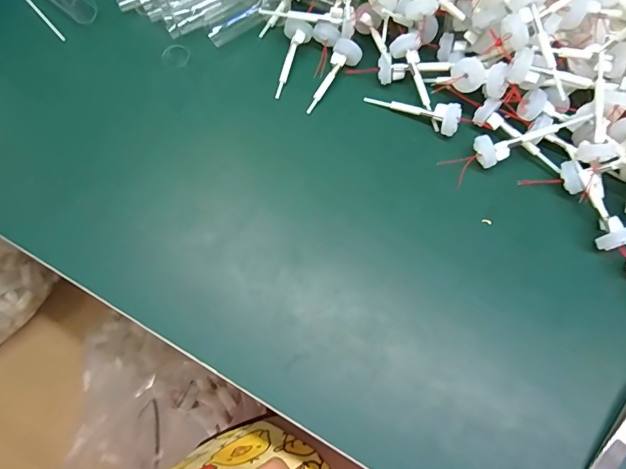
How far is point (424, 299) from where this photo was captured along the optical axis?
0.26 meters

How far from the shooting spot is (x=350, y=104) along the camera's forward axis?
0.31 metres

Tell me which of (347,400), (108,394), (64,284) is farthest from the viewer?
(64,284)

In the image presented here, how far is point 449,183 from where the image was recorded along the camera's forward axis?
0.921 ft

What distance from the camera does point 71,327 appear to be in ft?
3.38

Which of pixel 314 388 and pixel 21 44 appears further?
pixel 21 44

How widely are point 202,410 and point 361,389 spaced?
0.65m

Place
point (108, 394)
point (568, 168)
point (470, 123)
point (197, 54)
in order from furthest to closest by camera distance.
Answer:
point (108, 394) → point (197, 54) → point (470, 123) → point (568, 168)

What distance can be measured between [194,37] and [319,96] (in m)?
0.11

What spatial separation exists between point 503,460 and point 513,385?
0.129 feet

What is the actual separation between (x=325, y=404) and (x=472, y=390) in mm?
83

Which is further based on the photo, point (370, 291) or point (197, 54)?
point (197, 54)

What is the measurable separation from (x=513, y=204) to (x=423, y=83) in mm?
102

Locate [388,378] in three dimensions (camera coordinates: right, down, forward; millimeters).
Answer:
(43, 82, 243)

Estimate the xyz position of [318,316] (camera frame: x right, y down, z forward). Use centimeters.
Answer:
(0.3, 4.9, 25.6)

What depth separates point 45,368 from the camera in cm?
104.2

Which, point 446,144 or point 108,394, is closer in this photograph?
point 446,144

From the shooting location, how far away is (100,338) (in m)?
0.86

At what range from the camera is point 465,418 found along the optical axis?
0.766 feet

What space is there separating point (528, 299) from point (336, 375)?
4.84 inches

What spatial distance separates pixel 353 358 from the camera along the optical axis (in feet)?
0.81

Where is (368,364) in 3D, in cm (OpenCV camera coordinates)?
(3.2, 7.5, 24.6)

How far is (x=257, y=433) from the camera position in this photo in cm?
46.8
